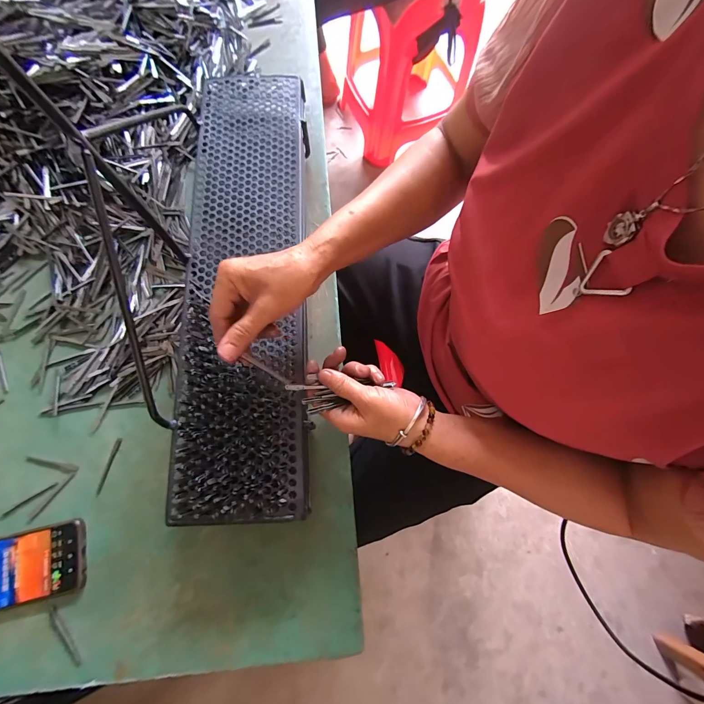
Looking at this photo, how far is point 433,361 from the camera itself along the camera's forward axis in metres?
0.414

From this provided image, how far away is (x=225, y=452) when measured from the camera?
33.2 cm

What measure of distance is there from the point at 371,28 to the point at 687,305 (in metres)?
1.424

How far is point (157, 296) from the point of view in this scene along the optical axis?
45.7cm

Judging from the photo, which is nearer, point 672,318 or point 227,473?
point 672,318

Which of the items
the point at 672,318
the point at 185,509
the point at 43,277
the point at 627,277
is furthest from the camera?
the point at 43,277

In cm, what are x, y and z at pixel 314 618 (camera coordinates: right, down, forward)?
(-4.3, 30.3, 36.1)

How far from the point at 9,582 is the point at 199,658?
23.2cm

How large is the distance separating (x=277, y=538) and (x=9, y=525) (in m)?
0.317

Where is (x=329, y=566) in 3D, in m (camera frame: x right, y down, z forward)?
(-0.027, 0.251, 0.372)

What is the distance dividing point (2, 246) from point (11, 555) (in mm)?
414

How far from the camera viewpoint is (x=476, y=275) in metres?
0.281

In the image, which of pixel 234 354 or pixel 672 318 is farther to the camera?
pixel 234 354

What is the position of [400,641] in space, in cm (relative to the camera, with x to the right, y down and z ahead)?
(13.7, 82.5, 90.7)

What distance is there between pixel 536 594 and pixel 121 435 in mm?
1148

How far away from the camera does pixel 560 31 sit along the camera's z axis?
7.25 inches

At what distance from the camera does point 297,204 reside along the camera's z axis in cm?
42.1

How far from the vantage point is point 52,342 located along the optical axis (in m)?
0.434

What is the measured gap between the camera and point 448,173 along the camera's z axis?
0.347 meters

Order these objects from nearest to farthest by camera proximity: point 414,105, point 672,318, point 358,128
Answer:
point 672,318 < point 358,128 < point 414,105

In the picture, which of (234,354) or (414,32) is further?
(414,32)

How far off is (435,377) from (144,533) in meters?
0.404

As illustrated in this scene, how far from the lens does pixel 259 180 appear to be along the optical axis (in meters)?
0.435
